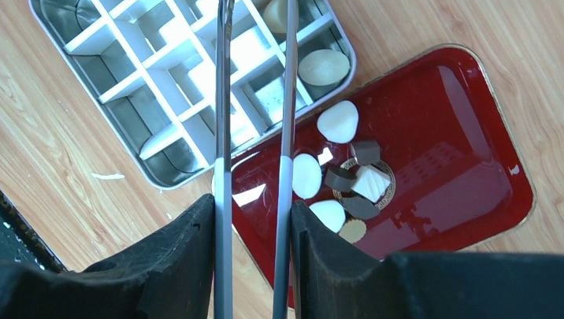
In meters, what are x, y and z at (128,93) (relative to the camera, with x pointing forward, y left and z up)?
(0.290, 0.134, 0.058)

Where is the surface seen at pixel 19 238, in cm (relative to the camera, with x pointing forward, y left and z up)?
(34.8, 28.4, -8.5)

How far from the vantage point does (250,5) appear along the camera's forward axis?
231mm

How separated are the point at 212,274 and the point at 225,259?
0.045ft

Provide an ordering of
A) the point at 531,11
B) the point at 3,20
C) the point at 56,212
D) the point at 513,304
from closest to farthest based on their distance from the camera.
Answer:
the point at 513,304
the point at 531,11
the point at 3,20
the point at 56,212

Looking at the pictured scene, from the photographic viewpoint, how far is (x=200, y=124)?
0.282 meters

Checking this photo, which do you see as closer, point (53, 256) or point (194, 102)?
point (194, 102)

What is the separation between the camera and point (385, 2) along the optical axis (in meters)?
0.273

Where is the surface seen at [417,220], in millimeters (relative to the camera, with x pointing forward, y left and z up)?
(311, -123, -55)

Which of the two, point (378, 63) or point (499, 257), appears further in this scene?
point (378, 63)

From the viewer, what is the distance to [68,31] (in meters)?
0.263

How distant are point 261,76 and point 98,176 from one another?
0.621 ft

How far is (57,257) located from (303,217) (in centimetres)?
34.9

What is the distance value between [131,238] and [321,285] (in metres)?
0.322

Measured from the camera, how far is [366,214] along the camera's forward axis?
298 mm

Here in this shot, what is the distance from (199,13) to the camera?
279 millimetres

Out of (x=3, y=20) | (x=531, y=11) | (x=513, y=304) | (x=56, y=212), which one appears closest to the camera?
(x=513, y=304)

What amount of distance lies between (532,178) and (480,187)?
4.3cm

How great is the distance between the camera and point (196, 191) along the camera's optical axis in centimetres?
32.1

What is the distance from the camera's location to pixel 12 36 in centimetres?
29.7

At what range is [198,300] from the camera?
0.107 m

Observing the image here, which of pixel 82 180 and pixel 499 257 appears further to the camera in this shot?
pixel 82 180

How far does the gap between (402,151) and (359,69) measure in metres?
0.080
